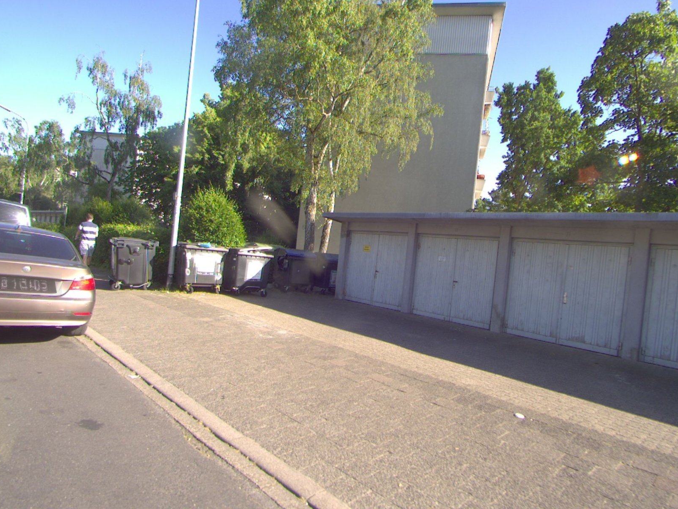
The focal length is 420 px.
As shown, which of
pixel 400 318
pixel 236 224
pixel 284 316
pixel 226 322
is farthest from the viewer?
pixel 236 224

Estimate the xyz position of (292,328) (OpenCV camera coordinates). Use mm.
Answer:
(-880, 1368, 8042)

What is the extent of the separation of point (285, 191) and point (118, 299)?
4548 centimetres

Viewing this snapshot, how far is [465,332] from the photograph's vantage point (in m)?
9.76

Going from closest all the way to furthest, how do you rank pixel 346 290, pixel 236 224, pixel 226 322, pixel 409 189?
1. pixel 226 322
2. pixel 236 224
3. pixel 346 290
4. pixel 409 189

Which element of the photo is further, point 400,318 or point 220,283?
point 220,283

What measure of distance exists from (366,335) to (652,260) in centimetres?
584

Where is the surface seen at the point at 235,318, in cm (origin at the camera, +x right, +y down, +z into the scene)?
(-207, 124, 851)

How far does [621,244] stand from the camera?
8.33 m

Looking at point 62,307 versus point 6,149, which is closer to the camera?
point 62,307

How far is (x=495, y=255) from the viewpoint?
1034cm

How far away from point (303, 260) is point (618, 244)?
9251 millimetres

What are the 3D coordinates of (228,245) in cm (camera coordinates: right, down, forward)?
(-326, -25, 1262)

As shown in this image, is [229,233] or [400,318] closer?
[400,318]

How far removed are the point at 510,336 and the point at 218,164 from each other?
4336 centimetres

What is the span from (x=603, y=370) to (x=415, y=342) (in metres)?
3.32

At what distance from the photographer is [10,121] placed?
198 feet

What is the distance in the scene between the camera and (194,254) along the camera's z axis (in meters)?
11.4

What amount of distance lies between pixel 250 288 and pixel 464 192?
16518 millimetres

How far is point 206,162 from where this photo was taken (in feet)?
152

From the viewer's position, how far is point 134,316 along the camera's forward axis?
808cm

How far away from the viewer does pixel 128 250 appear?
11.1m

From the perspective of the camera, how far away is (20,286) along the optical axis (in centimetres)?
520
